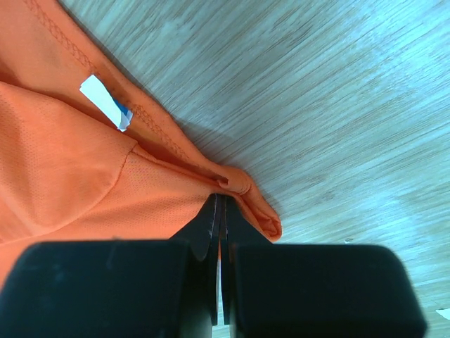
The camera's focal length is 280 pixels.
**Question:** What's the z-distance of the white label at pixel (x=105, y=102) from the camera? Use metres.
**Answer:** Approximately 0.119 m.

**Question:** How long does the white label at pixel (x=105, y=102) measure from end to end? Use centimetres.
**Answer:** Best guess, 2.5 cm.

